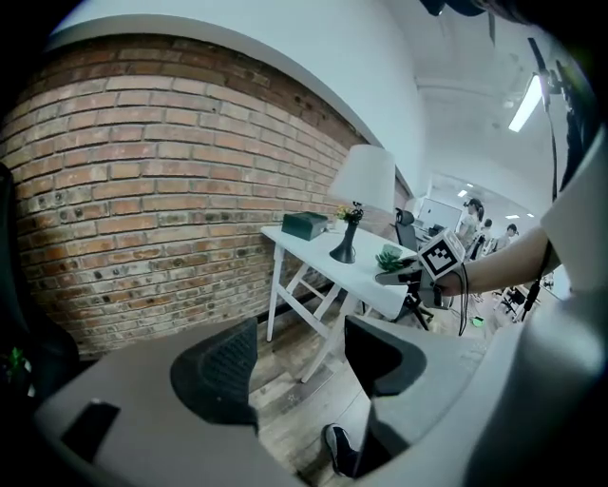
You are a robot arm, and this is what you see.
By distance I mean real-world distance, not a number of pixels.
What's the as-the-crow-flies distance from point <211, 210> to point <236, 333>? It's about 58.3 cm.
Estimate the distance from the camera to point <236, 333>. About 6.6 cm from the camera.
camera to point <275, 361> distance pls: Maybe 75.8 cm.
